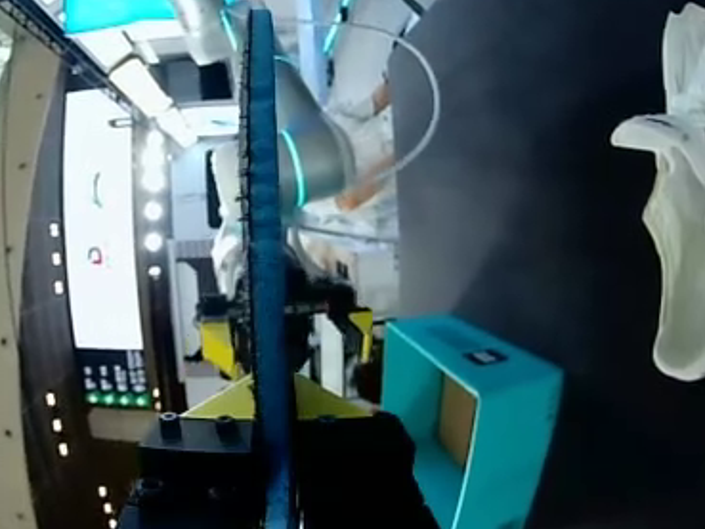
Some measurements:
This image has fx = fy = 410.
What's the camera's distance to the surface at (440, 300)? approximately 862 mm
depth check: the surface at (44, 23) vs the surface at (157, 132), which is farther the surface at (157, 132)
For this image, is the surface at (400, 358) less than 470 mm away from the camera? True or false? false
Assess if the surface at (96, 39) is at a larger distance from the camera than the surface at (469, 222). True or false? true
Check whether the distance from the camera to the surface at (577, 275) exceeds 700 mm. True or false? false
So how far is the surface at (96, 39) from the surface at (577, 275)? approximately 5346 mm
